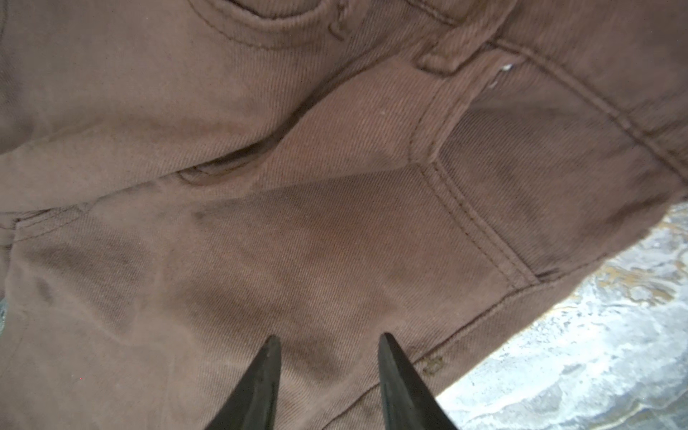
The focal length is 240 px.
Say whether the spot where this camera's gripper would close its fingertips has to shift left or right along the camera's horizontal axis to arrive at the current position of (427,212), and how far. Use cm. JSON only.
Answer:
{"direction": "right", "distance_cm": 4.6}

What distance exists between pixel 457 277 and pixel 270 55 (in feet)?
0.384

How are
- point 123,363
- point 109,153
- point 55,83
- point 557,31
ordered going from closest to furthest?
point 557,31 → point 109,153 → point 55,83 → point 123,363

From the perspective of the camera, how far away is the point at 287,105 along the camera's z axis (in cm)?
10.1

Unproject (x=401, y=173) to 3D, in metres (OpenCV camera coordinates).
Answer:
(0.034, -0.016, 0.110)

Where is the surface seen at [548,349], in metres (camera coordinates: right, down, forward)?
(0.108, 0.064, 0.118)

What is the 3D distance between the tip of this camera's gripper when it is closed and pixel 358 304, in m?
0.026

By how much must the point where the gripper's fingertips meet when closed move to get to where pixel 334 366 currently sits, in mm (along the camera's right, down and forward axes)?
(4, 18, 19)

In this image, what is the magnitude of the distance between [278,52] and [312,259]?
0.083m

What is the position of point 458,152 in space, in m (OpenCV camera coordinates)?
(0.056, -0.024, 0.103)

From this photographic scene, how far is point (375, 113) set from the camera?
0.086 metres

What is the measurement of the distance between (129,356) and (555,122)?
252 mm

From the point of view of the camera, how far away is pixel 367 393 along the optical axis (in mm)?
123

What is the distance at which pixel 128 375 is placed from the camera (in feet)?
0.515

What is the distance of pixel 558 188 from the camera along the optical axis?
0.097 meters

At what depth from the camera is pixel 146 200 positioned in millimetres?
121

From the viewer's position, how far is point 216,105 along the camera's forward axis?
0.104 m

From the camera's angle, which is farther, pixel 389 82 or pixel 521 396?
pixel 521 396

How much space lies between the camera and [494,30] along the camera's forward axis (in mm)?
81

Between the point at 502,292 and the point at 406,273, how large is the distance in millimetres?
44

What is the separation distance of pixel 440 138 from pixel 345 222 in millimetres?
52

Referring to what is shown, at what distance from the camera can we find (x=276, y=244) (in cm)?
12.0

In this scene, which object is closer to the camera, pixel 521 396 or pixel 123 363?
pixel 521 396

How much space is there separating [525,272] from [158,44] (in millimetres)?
185

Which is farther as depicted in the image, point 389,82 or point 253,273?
point 253,273

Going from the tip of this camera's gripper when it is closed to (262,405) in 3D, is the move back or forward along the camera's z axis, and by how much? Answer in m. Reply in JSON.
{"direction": "back", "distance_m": 0.025}

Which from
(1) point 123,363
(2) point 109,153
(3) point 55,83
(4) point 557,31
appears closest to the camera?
(4) point 557,31
